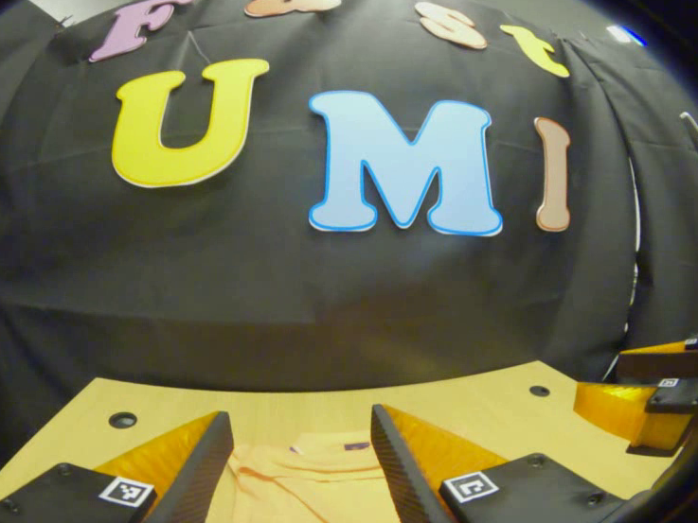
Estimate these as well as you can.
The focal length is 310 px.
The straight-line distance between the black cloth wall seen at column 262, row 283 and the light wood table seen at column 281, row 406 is 274 mm.
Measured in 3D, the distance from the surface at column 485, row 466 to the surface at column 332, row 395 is 547 mm.
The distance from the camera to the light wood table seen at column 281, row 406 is 508 mm.
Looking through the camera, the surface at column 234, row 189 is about 527 mm away.
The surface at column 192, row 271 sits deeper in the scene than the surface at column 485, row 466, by 441 mm.
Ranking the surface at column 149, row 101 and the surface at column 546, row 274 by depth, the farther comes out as the surface at column 546, row 274.
